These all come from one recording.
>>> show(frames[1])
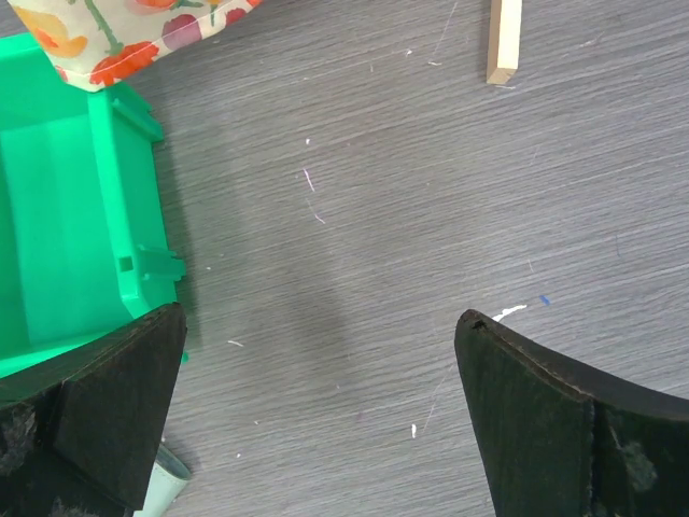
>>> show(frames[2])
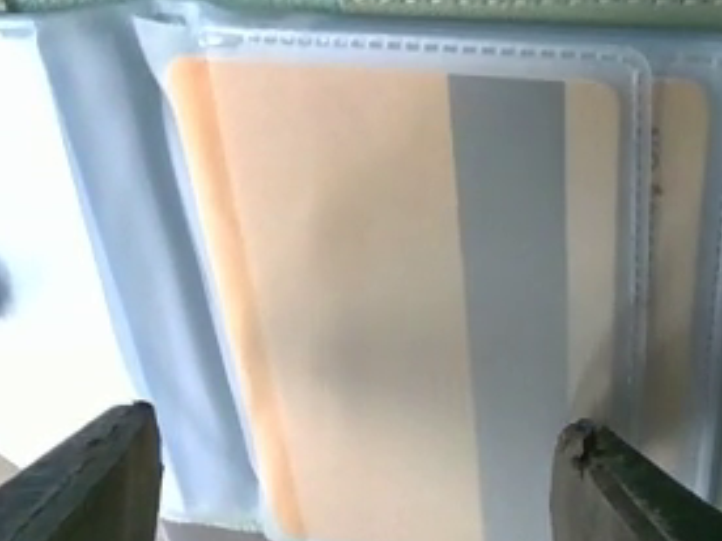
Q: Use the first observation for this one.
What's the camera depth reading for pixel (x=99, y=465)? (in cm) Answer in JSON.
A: {"value_cm": 9.3}
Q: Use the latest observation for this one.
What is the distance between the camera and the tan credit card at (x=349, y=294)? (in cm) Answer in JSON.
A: {"value_cm": 14.7}
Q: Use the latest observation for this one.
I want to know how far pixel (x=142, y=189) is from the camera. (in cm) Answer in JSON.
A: {"value_cm": 14.9}
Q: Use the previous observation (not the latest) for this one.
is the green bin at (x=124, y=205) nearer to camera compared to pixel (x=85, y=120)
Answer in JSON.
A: {"value": true}
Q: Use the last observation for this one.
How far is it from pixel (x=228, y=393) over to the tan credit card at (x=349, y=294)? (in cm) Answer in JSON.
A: {"value_cm": 3.1}
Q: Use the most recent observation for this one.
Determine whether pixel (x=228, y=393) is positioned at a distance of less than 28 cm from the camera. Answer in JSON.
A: {"value": true}
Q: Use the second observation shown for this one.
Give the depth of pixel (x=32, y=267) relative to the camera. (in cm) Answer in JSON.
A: {"value_cm": 16.7}
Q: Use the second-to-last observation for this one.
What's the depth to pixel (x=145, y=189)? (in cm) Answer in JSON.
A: {"value_cm": 26.5}
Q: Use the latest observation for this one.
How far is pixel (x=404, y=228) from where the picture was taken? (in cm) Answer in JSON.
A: {"value_cm": 13.8}
